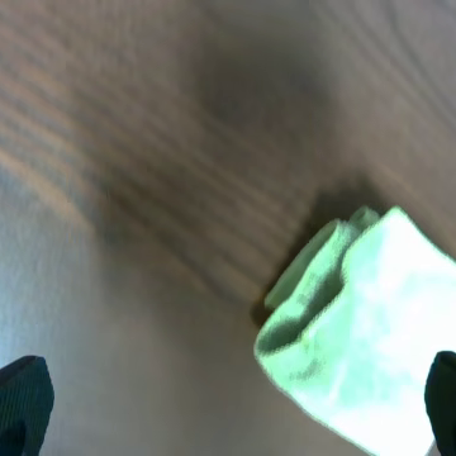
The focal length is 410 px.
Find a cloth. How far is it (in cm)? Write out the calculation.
Location: (375, 303)
Opposite edges: (312, 415), (444, 253)
Size in the image = √((444 − 312)² + (415 − 253)²) = 209 px
Actual size ≈ 11.8 cm
Depth = focal length × actual size ÷ size in the image = 410 × 11.8 ÷ 209 = 23.1 cm
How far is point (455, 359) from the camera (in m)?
0.082
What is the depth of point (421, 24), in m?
0.309
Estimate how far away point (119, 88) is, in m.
0.222
